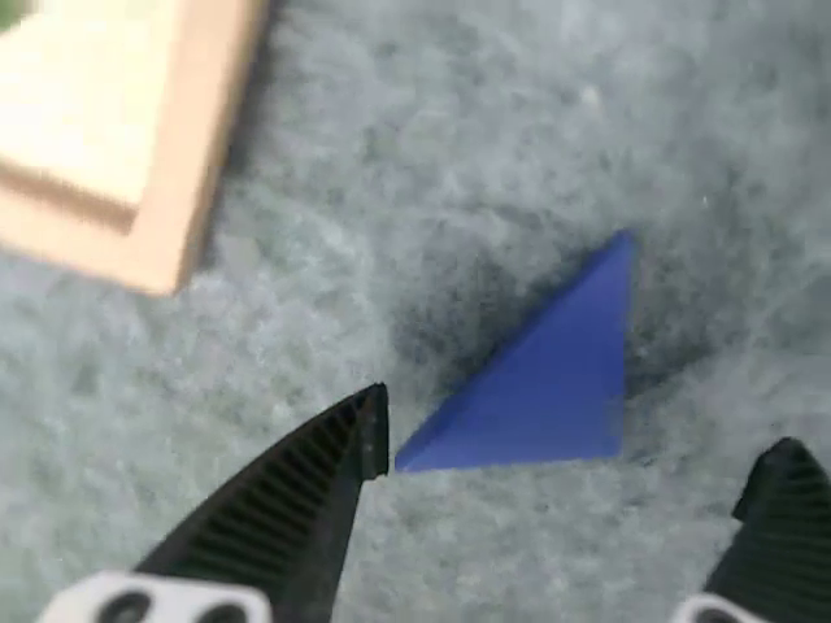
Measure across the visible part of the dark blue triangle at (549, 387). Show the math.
Actual size ≈ 3.4 cm
Edges: (505, 344), (616, 454)
Size in pixels = √((616 − 505)² + (454 − 344)²) = 156 px
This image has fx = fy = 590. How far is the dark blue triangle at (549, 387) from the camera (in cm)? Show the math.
Depth = focal length × actual size ÷ size in pixels = 590 × 3.4 ÷ 156 = 12.9 cm
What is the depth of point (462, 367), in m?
0.130
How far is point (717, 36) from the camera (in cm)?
10.4
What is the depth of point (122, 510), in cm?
14.5
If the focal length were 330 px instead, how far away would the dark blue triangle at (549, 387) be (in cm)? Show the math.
Depth = focal length × actual size ÷ size in pixels = 330 × 3.4 ÷ 156 = 7.2 cm
